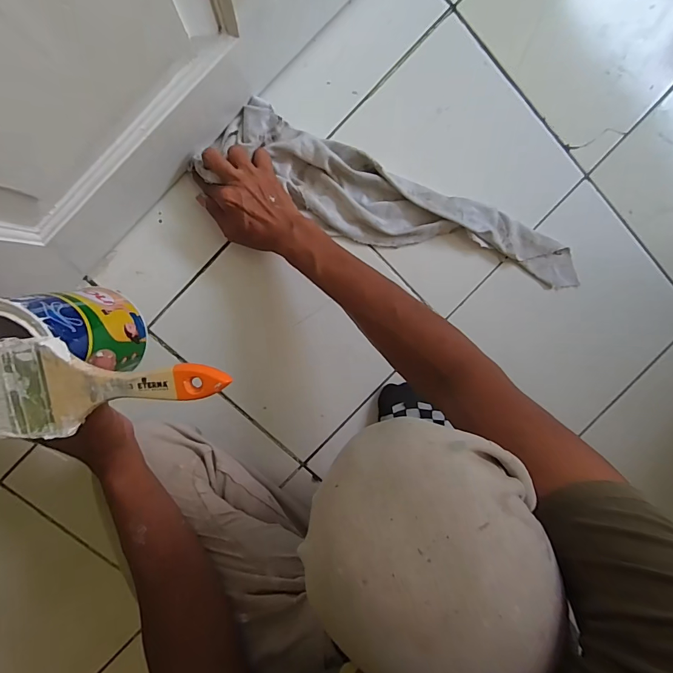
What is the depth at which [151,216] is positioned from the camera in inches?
20.40

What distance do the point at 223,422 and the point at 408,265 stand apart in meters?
0.36

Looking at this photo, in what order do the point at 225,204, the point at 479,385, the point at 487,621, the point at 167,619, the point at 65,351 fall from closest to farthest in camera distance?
1. the point at 487,621
2. the point at 65,351
3. the point at 479,385
4. the point at 167,619
5. the point at 225,204

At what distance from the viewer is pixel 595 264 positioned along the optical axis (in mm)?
587

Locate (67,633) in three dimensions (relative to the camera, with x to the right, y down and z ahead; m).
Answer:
(-0.412, 0.455, 0.600)

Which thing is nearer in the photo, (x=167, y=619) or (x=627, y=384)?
(x=167, y=619)

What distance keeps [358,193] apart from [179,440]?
390 millimetres

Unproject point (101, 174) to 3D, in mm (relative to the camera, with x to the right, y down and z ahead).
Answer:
(-227, -156, 379)

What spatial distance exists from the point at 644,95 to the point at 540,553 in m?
0.67

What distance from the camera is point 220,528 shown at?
437 millimetres

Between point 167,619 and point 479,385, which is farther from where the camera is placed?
point 167,619

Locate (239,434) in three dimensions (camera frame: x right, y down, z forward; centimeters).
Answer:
(-14.1, 14.3, 57.1)

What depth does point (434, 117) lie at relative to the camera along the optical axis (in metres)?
0.54

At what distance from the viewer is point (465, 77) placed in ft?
1.74

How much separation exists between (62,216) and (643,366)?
804mm

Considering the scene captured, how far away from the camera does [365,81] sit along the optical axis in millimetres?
523

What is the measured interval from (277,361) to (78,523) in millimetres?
388

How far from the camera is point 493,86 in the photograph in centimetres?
52.8

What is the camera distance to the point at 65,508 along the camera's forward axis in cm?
58.3

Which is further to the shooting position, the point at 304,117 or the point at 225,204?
the point at 304,117

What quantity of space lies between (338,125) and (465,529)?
520 mm

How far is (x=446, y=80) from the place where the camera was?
530 millimetres

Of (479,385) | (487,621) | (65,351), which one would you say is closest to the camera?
(487,621)
